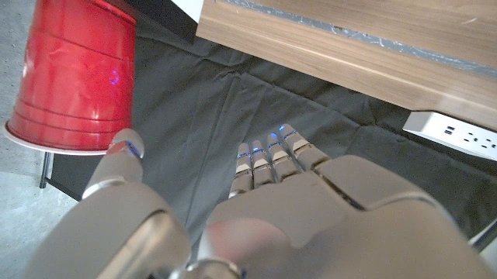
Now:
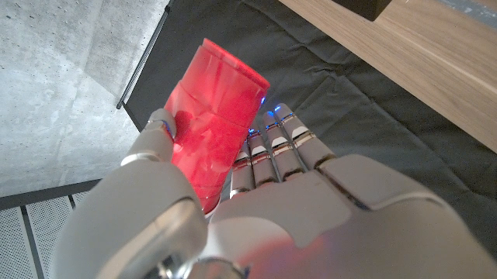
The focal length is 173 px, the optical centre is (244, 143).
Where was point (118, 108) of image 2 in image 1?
[42, 187]
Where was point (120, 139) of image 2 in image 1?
[60, 217]
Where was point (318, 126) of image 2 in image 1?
[243, 122]
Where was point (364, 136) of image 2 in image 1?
[279, 115]
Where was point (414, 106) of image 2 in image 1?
[302, 78]
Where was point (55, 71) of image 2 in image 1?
out of view
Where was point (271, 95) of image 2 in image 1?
[195, 111]
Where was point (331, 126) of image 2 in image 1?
[252, 118]
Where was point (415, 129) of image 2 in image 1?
[310, 95]
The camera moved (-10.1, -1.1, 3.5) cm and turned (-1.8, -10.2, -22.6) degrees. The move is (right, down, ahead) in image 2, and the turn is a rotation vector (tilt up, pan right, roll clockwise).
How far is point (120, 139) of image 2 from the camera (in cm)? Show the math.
Same point in image 1: (60, 217)
Lens distortion: small, but non-square pixels can throw off triangulation
Depth by eye: about 101.8 cm
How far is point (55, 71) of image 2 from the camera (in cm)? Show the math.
Same point in image 1: out of view, so can't triangulate
Depth by eye: about 63.4 cm
